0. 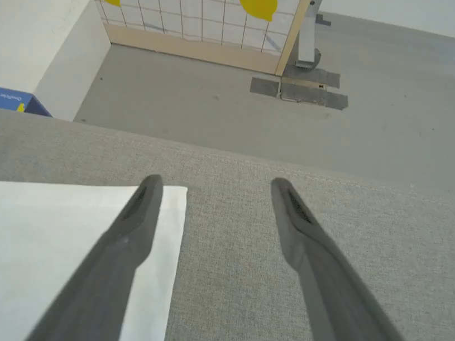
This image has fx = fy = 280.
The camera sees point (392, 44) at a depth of 81.8 centimeters.
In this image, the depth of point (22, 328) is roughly 15.5 centimeters.
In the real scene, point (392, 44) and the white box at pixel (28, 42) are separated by 95.7 centimeters, point to point.
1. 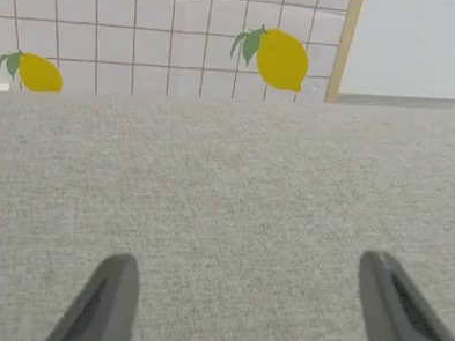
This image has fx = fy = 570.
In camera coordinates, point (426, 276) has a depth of 19.8 centimeters.
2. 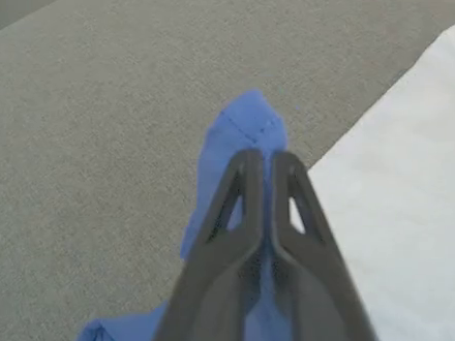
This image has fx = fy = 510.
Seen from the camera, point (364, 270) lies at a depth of 29.3 centimeters.
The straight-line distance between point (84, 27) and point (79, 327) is 30.5 centimeters.
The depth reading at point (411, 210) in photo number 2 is 31.2 centimeters.
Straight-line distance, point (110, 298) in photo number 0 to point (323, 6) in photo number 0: 84.4 centimeters.
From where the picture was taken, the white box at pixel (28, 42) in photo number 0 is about 52.9 centimeters away.
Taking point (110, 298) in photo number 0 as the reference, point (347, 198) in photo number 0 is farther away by 17.4 centimeters.
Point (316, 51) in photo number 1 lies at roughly 86.5 centimeters from the camera.
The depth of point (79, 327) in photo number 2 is 31.3 centimeters.
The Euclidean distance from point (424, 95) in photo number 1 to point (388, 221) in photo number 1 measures 101.2 centimeters.
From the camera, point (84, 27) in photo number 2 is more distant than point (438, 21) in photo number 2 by 6.8 centimeters.
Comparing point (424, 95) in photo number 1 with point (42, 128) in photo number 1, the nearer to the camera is point (42, 128) in photo number 1.
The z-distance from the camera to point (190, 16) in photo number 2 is 48.2 centimeters.
